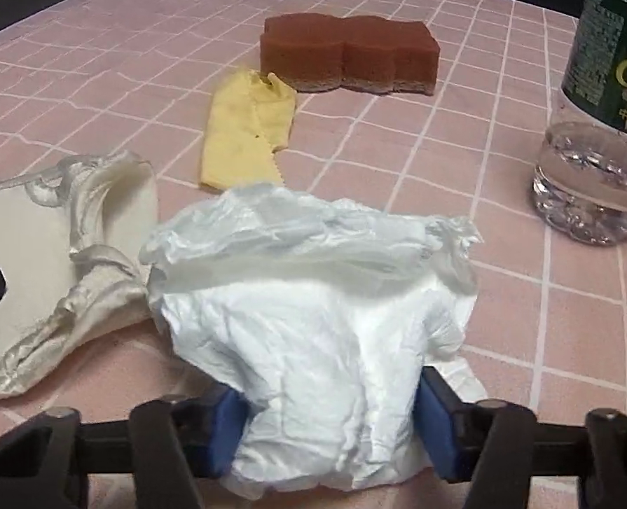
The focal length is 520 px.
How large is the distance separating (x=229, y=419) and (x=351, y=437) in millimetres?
27

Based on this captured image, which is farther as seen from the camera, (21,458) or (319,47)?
(319,47)

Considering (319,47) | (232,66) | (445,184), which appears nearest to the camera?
(445,184)

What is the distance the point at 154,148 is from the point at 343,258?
189 millimetres

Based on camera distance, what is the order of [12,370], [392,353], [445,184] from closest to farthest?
[392,353], [12,370], [445,184]

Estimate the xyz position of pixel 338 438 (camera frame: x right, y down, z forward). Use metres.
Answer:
(0.005, 0.040, 0.111)

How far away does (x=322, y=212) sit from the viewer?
14.2 cm

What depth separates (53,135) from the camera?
29.7 centimetres

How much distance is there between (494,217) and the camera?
9.71 inches

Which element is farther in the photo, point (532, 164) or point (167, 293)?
point (532, 164)

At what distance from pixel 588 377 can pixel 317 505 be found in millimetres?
116

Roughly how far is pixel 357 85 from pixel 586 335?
225mm

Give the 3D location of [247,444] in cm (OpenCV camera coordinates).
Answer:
(-1.5, 4.3, 11.2)

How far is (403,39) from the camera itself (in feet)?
1.096

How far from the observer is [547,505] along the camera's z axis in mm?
136

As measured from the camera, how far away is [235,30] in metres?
0.434

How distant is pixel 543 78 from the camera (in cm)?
39.1

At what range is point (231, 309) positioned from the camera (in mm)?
124

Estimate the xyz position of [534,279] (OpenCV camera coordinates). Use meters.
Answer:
(0.096, 0.011, 0.216)

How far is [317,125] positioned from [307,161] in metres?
0.039

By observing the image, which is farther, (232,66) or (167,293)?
(232,66)

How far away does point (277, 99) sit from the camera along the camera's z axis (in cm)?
31.0

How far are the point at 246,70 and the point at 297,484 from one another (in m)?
0.289
